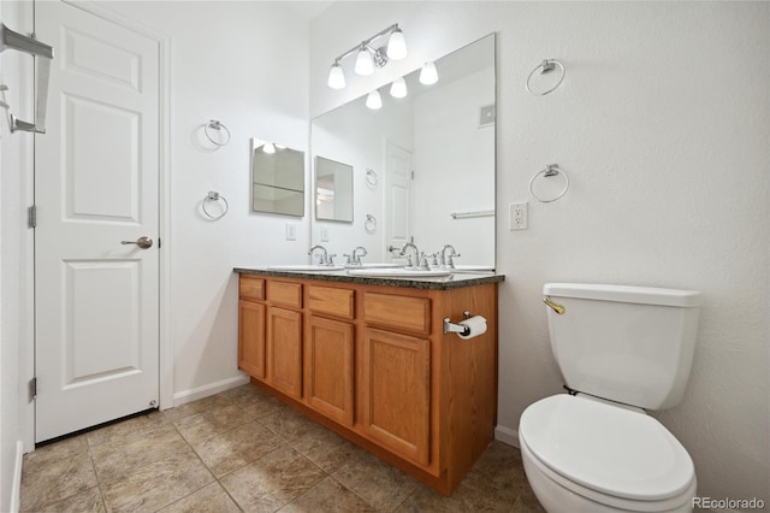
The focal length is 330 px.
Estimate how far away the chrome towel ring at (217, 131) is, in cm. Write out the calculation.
Endpoints: (208, 121), (226, 144)
Physical span ≈ 18.3 cm
Span in pixels = sqrt((226 - 208)^2 + (144 - 121)^2) = 29 px
Depth = focal length * physical span / span in pixels = 330 * 18.3 / 29 = 208.2 cm
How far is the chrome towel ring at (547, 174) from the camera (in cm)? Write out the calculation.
Endpoints: (528, 183), (569, 183)
Physical span ≈ 17.6 cm
Span in pixels = 569 - 528 = 41 px
Depth = focal length * physical span / span in pixels = 330 * 17.6 / 41 = 141.7 cm
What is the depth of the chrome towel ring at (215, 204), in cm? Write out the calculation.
Endpoints: (214, 191), (214, 221)
Physical span ≈ 18.6 cm
Span in pixels = 221 - 191 = 30 px
Depth = focal length * physical span / span in pixels = 330 * 18.6 / 30 = 204.6 cm
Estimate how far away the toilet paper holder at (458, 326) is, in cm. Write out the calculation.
Endpoints: (443, 331), (470, 331)
Physical span ≈ 9.4 cm
Span in pixels = 470 - 443 = 27 px
Depth = focal length * physical span / span in pixels = 330 * 9.4 / 27 = 114.9 cm
